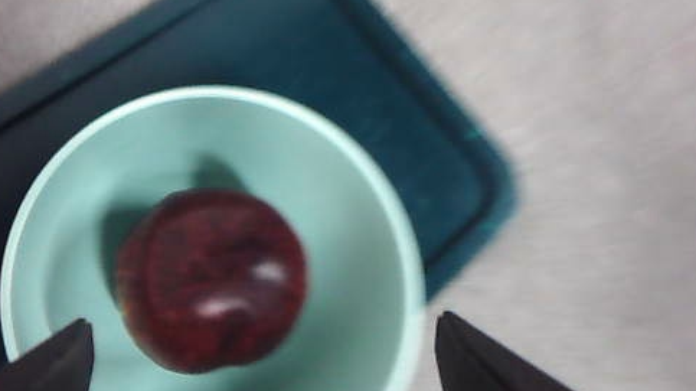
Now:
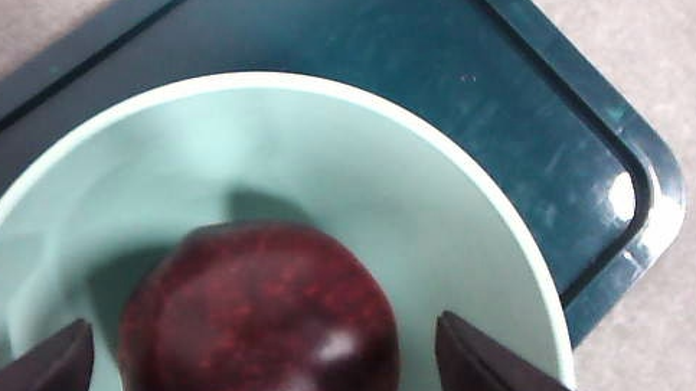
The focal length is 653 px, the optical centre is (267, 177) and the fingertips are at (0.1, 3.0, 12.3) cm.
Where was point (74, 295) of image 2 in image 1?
[82, 235]
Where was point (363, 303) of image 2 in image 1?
[286, 241]
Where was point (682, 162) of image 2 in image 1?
[522, 171]
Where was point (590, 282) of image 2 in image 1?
[449, 251]
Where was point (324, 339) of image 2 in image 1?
[260, 260]
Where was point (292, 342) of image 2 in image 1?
[238, 260]
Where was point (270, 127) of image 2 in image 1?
[228, 124]
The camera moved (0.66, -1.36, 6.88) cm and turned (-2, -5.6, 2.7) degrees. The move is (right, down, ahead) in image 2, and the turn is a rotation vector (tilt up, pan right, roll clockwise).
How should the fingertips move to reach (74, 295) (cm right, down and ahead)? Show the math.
In image 1: (82, 235)
Lens distortion: small
With the camera's turn undone = (82, 235) rotated by (2, 5.6, -2.7) degrees = (152, 218)
Shift in x = 152 − 74 = 78 px
Pixels from centre = 152 − 267 = -115 px
Depth = (focal length × move right − pixels from centre × move ahead) ÷ shift = (653 × 0.66 − (-115) × 6.88) ÷ 78 = (430.98 − (-791.2)) ÷ 78 = 1222.18 ÷ 78 = 15.7 cm
Right of the camera = (x − centre x) × depth ÷ focal length = (74 − 267) × 15.7 ÷ 653 = -4.6 cm
Down from the camera = (y − centre y) × depth ÷ focal length = (295 − 177) × 15.7 ÷ 653 = 2.8 cm
Offset = (right, down, depth) − fingertips = (-4.6, 2.8, 15.7) − (0.1, 3.0, 12.3) = (-4.7, -0.2, 3.4) cm
Would closing now pinch that exact spot? no
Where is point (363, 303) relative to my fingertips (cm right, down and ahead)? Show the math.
In image 1: (286, 241)
Lens distortion: small
With the camera's turn undone = (286, 241) rotated by (2, 5.6, -2.7) degrees = (353, 216)
Shift in y = 216 − 303 = -87 px
Pixels from centre = 216 − 177 = 39 px
Depth = (focal length × move down − pixels from centre × move ahead) ÷ shift = (653 × (-1.36) − 39 × 6.88) ÷ (-87) = (-888.08 − 268.32) ÷ (-87) = -1156.4 ÷ (-87) = 13.3 cm
Right of the camera = (x − centre x) × depth ÷ focal length = (363 − 267) × 13.3 ÷ 653 = 2.0 cm
Down from the camera = (y − centre y) × depth ÷ focal length = (303 − 177) × 13.3 ÷ 653 = 2.6 cm
Offset = (right, down, depth) − fingertips = (2.0, 2.6, 13.3) − (0.1, 3.0, 12.3) = (1.9, -0.4, 1.0) cm
Would closing now pinch that exact spot? maybe
